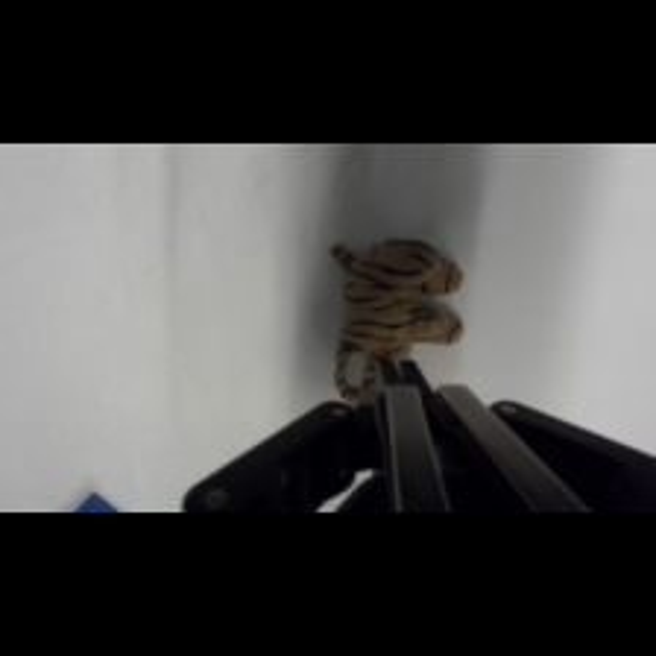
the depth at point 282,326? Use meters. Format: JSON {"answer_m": 0.305}
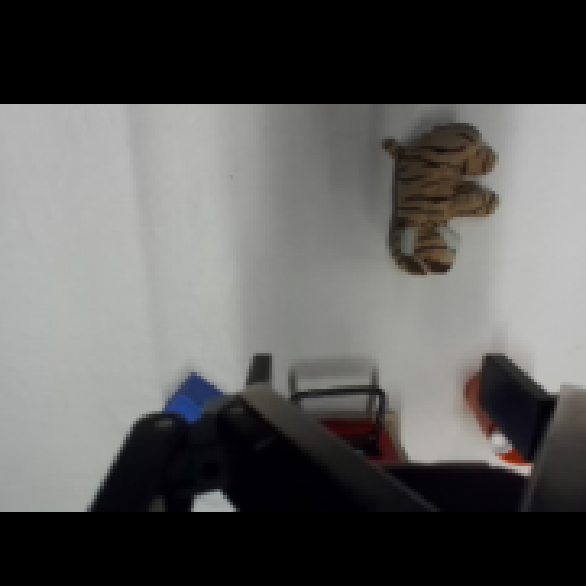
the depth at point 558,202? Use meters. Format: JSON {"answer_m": 0.406}
